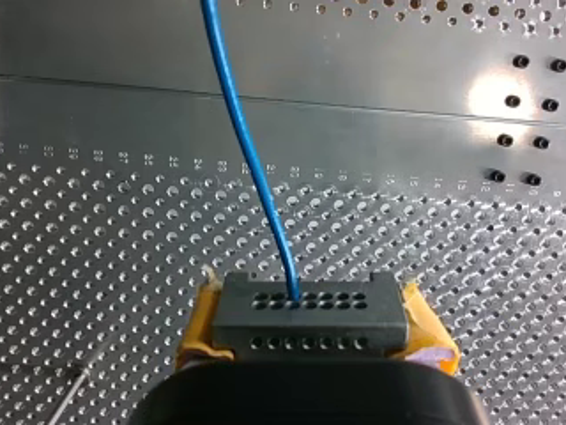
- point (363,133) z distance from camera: 43 cm.
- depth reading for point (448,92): 42 cm.
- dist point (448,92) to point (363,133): 7 cm.
